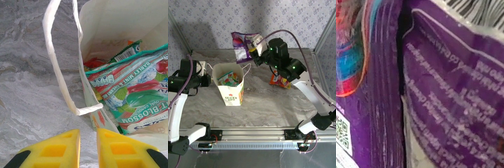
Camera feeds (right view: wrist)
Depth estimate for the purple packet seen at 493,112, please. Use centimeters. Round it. 5 centimeters
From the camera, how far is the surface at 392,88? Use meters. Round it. 0.07 meters
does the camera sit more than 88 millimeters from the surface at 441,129 no
